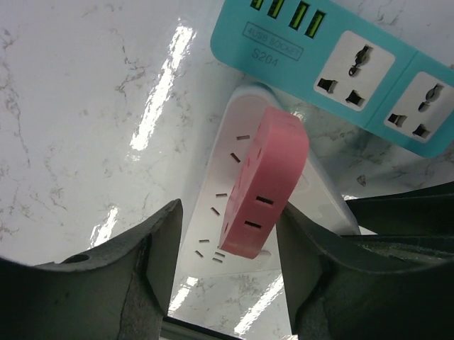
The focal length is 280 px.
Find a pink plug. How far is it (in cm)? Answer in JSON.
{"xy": [273, 166], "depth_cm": 10.3}
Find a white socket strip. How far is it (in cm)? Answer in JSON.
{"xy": [316, 196], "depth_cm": 16.8}
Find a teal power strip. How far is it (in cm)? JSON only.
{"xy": [311, 49], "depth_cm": 14.5}
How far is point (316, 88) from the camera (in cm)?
15.5
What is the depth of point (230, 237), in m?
0.125
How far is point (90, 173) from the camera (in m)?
0.209
